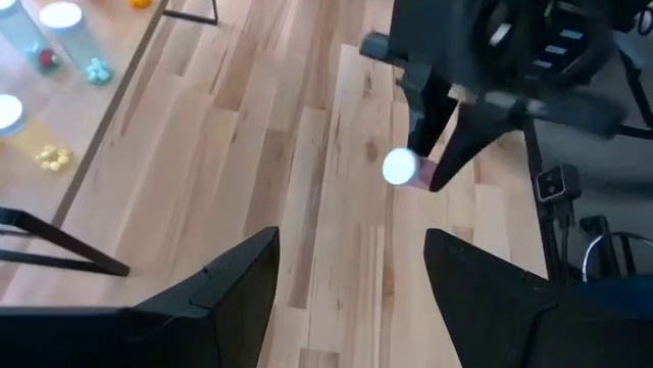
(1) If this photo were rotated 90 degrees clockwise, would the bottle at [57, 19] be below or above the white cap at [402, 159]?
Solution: Above.
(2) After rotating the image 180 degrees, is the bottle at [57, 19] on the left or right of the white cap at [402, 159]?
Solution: Right.
